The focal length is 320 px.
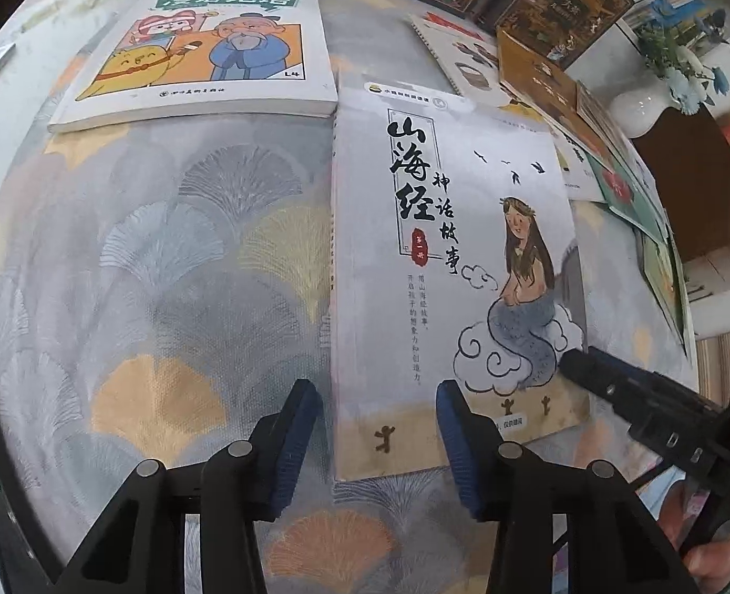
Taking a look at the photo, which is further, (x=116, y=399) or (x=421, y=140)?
(x=421, y=140)

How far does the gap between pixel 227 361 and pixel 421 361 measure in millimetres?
79

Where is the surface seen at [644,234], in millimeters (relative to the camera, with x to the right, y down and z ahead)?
(329, -76, 270)

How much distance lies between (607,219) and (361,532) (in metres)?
0.337

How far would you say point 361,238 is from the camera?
0.141 meters

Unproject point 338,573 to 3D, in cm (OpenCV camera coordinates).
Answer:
(-1.2, 11.5, 9.7)

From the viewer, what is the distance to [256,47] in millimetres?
156

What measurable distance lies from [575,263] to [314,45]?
23.4 cm

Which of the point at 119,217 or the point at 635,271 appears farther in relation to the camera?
the point at 635,271

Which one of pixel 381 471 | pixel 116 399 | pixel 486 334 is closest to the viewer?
pixel 116 399

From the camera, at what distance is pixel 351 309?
13.1 centimetres

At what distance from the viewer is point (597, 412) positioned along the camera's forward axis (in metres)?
0.176

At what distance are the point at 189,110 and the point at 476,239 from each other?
0.167 meters

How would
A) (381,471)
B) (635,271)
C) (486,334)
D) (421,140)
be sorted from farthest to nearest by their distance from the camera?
(635,271) > (421,140) > (486,334) > (381,471)

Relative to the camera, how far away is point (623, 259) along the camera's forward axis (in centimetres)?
24.4

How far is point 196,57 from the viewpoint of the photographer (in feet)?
0.451

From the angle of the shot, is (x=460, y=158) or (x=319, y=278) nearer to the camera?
(x=319, y=278)

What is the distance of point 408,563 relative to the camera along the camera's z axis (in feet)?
0.354

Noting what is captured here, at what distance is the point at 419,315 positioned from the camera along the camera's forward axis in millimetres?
139

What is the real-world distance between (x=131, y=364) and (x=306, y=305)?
2.92 inches

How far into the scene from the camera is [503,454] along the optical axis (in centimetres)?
6.8

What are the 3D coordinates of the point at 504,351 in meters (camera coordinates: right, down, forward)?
(0.071, 0.027, 0.151)

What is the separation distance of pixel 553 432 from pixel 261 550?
166 millimetres
